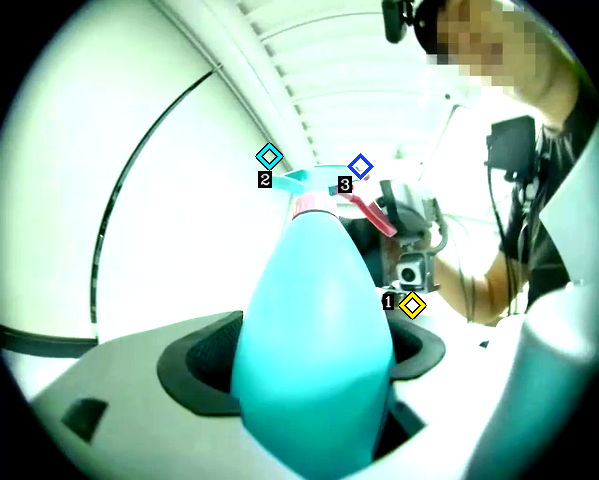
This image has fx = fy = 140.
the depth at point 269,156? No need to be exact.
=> About 1.5 m.
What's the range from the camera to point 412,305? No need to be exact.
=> About 2.0 m.
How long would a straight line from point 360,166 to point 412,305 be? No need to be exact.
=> About 2.6 m.
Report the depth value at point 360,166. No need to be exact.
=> About 2.1 m.
